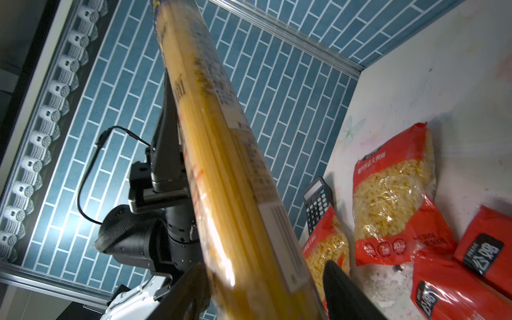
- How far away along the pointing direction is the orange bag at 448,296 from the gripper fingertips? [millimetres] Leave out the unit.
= 51
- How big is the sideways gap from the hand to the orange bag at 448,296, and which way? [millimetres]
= right 206
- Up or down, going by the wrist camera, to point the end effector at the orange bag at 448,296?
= down
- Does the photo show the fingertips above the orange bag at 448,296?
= yes
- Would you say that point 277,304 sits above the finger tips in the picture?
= no
